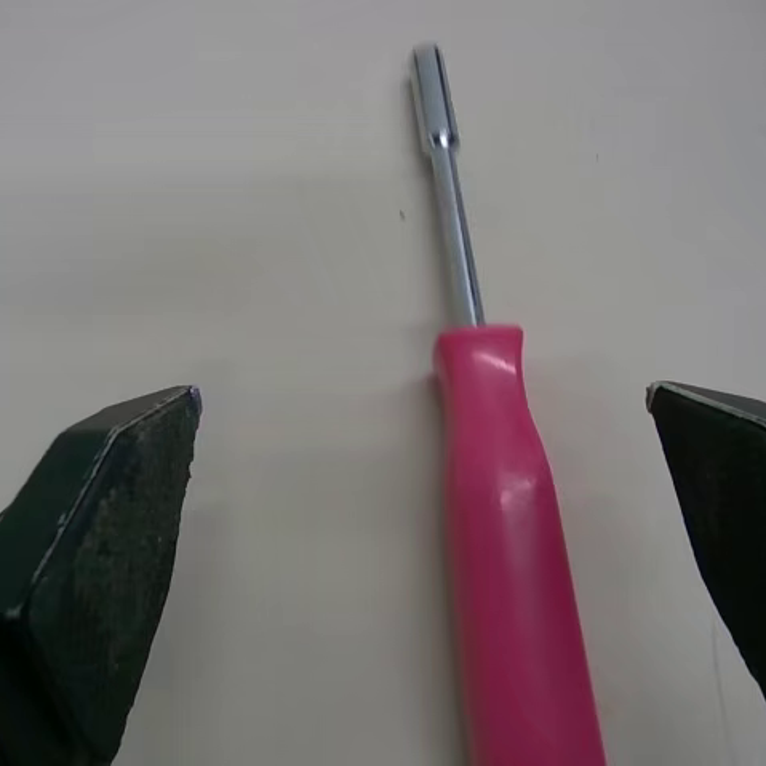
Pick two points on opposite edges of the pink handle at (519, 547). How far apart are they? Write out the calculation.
Actual span ≈ 2.1 cm
Edge pixels: (450, 559), (563, 541)
Apparent span = √((563 - 450)² + (559 - 541)²) = 114 px
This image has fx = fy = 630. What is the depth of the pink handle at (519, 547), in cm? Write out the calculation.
Distance = focal length · actual span / apparent span = 630 · 2.1 / 114 = 11.6 cm
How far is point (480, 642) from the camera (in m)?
0.108
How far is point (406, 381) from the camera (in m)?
0.143
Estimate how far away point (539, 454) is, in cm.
12.2
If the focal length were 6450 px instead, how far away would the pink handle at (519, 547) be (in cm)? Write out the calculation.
Distance = focal length · actual span / apparent span = 6450 · 2.1 / 114 = 118.8 cm
